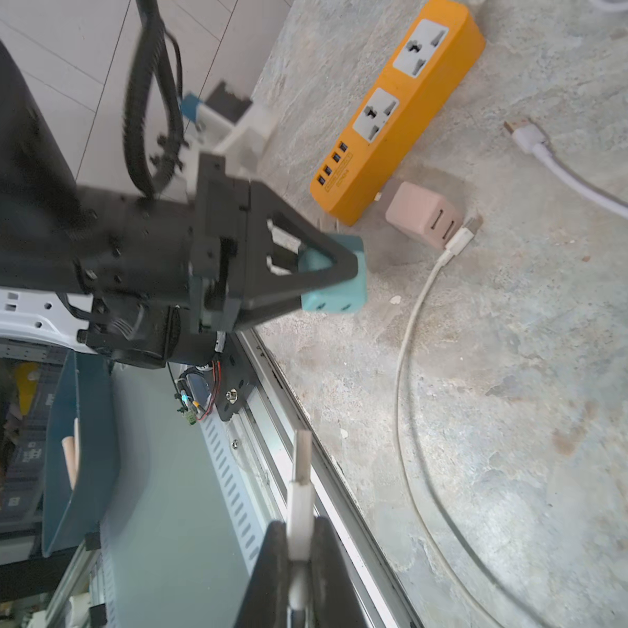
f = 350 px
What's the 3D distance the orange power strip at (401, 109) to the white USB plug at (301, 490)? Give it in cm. around 27.8 centimetres
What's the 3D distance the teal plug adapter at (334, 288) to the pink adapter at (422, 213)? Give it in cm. around 7.5 centimetres
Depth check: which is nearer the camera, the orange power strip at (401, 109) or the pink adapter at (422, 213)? the pink adapter
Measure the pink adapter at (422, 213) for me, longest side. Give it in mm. around 50 millimetres
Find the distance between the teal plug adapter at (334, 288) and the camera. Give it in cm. around 23.1 centimetres
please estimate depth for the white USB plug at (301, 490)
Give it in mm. around 95 millimetres
